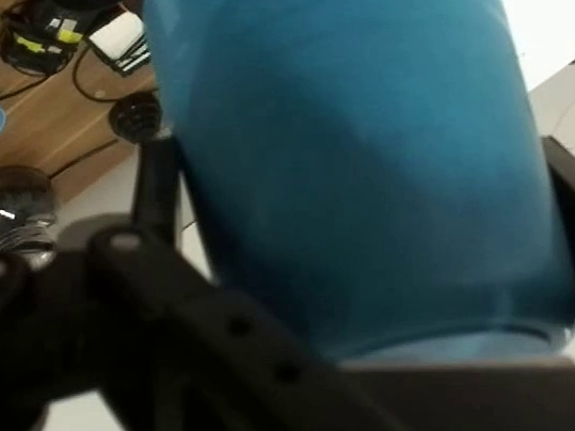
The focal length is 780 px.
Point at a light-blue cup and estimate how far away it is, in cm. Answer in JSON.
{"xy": [335, 61], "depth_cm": 13.2}
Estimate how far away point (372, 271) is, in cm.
12.2
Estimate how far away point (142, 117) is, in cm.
121.6
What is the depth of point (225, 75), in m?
0.142
